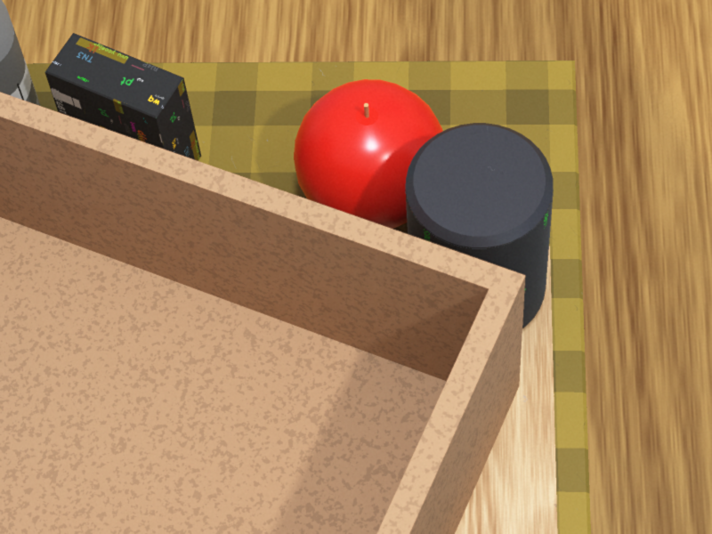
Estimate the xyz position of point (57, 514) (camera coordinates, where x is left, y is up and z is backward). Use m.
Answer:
(0.155, -0.129, -0.964)

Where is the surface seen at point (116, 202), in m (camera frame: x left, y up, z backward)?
(0.126, 0.034, -0.977)

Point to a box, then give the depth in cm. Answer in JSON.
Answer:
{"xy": [123, 95], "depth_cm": 100.2}

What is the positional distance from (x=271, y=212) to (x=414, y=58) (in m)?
0.960

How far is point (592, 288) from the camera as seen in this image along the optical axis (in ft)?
5.608

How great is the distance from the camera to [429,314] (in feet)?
3.061

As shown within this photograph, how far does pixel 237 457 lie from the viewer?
97.5 centimetres

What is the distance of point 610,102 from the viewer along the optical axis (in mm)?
1811

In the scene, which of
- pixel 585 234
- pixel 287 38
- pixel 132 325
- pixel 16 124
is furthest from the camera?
pixel 287 38

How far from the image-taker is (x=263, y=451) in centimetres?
97.6

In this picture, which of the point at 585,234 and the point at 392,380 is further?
the point at 585,234

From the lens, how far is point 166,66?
110.8cm

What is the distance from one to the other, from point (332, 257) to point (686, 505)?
0.766 meters

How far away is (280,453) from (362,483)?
47mm

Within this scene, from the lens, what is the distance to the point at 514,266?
936 millimetres

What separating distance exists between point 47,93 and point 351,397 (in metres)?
0.275

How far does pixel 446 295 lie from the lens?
90.8cm

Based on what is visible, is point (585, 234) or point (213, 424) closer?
point (213, 424)
